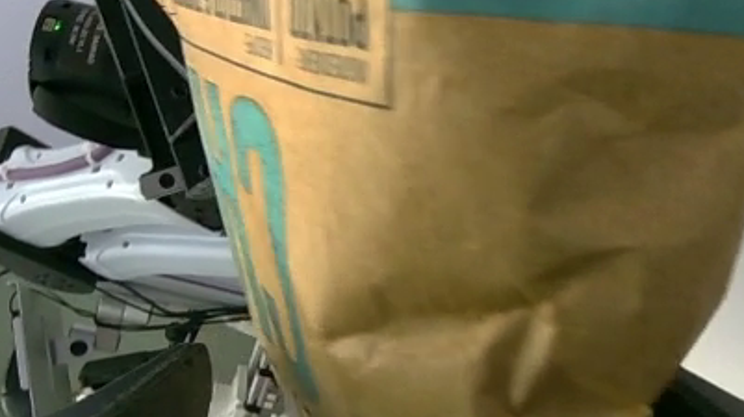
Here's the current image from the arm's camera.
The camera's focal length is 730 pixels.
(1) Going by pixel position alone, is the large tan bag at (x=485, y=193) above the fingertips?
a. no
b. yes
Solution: b. yes
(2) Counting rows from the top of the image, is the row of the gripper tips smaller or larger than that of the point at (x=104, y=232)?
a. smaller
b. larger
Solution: b. larger
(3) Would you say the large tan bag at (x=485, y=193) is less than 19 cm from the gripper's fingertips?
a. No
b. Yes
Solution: b. Yes
